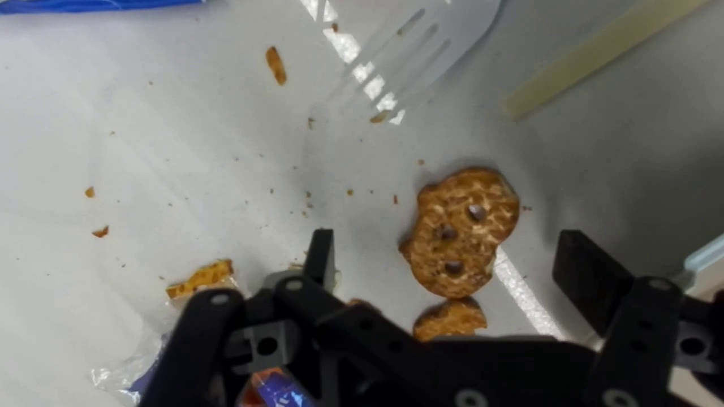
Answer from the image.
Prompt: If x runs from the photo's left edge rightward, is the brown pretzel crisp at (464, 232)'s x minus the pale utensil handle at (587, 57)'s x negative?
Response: yes

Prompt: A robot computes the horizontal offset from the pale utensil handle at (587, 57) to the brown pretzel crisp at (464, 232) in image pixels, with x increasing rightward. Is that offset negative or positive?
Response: negative

